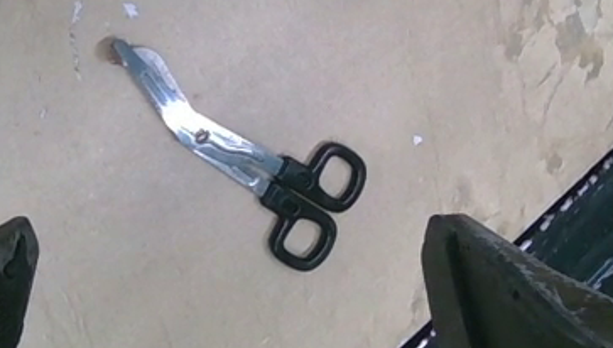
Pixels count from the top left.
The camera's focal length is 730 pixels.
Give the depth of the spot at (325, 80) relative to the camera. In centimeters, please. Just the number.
34.2
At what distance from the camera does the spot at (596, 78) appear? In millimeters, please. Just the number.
443
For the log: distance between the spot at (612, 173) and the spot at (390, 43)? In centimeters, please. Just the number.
19.5
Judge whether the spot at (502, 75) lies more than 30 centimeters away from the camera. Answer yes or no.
Yes.
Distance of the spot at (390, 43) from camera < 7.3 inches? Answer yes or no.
No.
